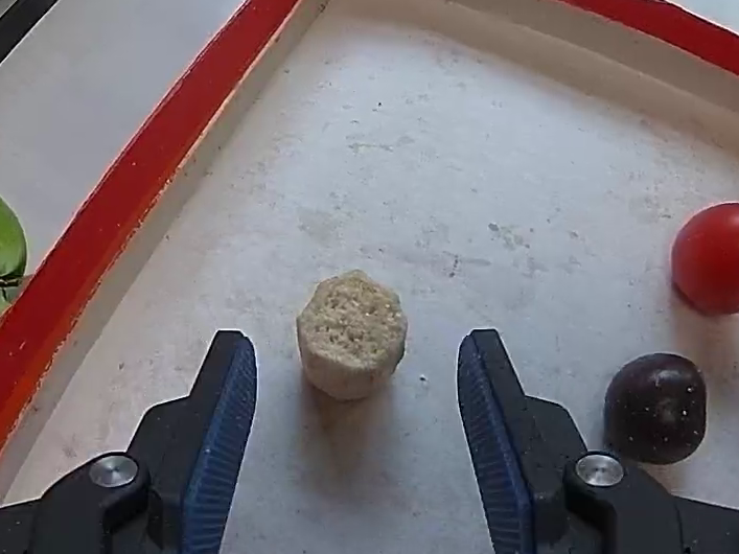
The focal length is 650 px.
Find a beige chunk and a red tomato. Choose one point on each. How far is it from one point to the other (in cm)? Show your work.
Beige chunk: pixel (348, 333), depth ≈ 13.4 cm
Red tomato: pixel (726, 253), depth ≈ 14.9 cm
Difference in the image plane ≈ 10.0 cm
Depth difference = 14.9 - 13.4 = 1.5 cm
Straight-line distance = sqrt(difference in the image plane^2 + depth difference^2) = sqrt(10.0^2 + 1.5^2) = 10.1 cm
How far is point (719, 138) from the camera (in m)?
0.206
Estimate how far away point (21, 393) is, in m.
0.133
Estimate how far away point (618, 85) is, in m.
0.215
